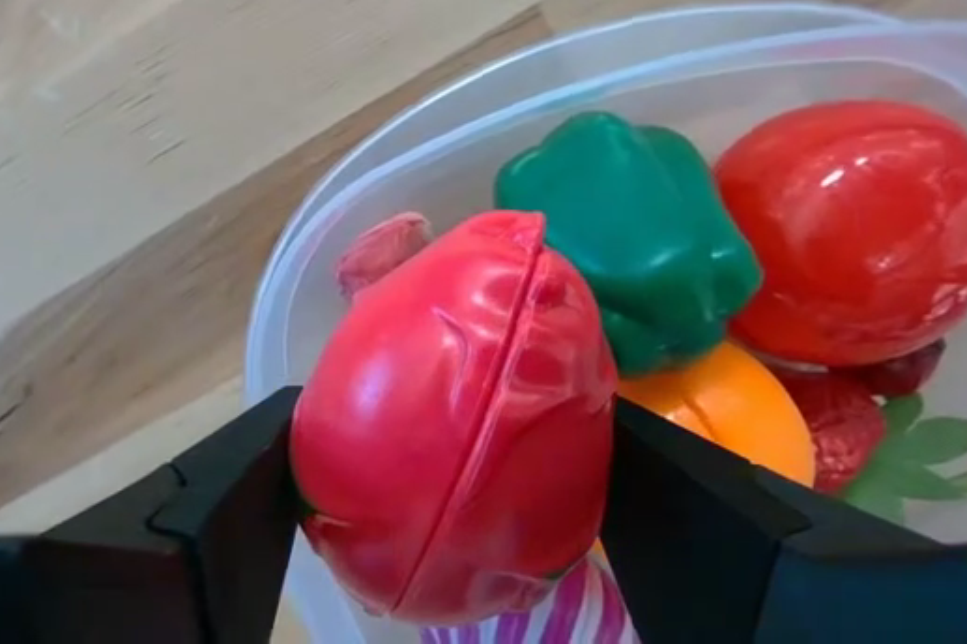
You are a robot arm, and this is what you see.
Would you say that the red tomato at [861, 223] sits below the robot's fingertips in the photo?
no
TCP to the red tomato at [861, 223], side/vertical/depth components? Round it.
right: 7 cm / up: 3 cm / forward: 1 cm
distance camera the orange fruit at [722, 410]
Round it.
about 11 cm
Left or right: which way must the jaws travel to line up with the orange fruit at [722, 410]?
right
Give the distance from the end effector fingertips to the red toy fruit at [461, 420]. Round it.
about 4 cm
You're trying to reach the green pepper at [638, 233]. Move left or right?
right
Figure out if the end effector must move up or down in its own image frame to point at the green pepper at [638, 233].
up
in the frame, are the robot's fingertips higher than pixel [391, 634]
yes
